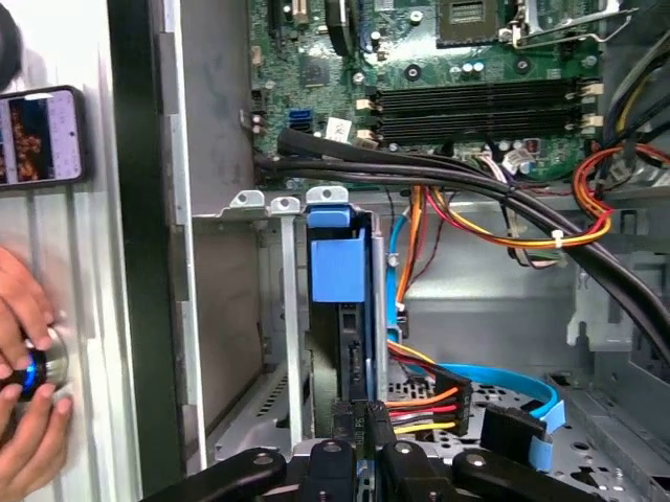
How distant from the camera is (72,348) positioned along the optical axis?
14.79 inches

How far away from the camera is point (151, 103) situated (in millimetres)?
161

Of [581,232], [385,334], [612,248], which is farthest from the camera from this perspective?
[612,248]

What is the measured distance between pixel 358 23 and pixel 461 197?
144mm

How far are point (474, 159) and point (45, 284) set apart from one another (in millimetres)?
381

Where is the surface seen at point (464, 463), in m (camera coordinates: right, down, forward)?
(0.033, 0.053, 0.105)

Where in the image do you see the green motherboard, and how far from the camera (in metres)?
(440, 62), 0.295 metres

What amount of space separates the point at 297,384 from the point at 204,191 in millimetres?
127

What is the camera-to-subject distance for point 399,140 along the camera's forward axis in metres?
0.296

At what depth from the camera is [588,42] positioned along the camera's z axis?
0.278 meters

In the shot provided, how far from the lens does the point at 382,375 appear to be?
0.185 m

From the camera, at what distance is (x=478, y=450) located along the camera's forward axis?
0.110m

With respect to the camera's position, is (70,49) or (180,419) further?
(70,49)

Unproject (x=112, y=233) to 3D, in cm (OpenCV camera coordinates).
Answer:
(-19.5, -1.9, 35.9)

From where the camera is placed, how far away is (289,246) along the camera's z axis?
17.8 centimetres

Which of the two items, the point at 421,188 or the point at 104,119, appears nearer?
the point at 421,188

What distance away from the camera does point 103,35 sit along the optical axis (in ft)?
1.125

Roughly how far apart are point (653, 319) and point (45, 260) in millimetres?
450
